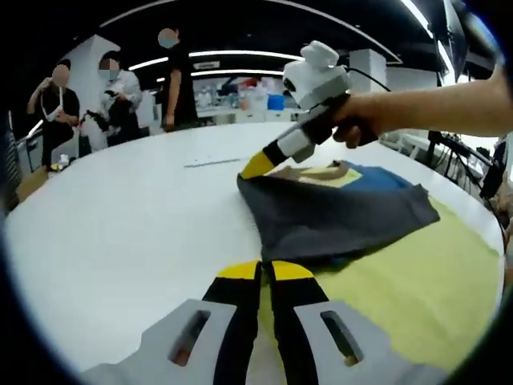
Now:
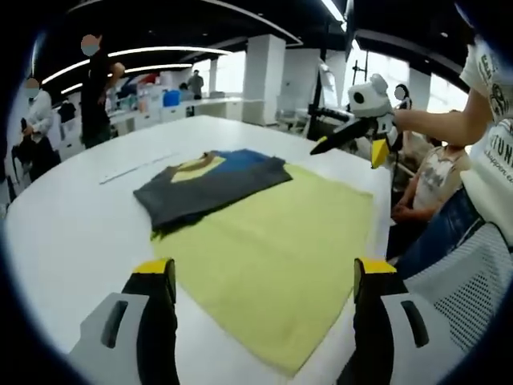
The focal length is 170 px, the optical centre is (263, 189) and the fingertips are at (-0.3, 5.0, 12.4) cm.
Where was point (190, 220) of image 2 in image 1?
[337, 263]
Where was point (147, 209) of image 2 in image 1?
[254, 221]
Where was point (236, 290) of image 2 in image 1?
out of view
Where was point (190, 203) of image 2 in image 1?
[332, 230]
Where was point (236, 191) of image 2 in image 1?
[389, 225]
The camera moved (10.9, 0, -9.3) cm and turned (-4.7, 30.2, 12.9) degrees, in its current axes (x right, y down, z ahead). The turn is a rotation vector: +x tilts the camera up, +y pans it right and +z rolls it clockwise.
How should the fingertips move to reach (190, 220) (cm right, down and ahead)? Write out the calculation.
Match in image 1: (337, 263)
Lens distortion: too large to triangulate
Estimated depth ≈ 24.2 cm
Right of the camera ≈ -11.3 cm
Down from the camera ≈ 4.7 cm
From the fingertips = (right, down, depth) - fingertips = (-11.3, 4.7, 24.2) - (-0.3, 5.0, 12.4) = (-11.0, -0.3, 11.8) cm
Between the fingers? no
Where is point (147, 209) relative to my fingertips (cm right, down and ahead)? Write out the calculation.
Match in image 1: (254, 221)
Lens distortion: too large to triangulate
Estimated depth ≈ 24.5 cm
Right of the camera ≈ -20.1 cm
Down from the camera ≈ 3.5 cm
From the fingertips = (right, down, depth) - fingertips = (-20.1, 3.5, 24.5) - (-0.3, 5.0, 12.4) = (-19.8, -1.5, 12.1) cm
Between the fingers? no
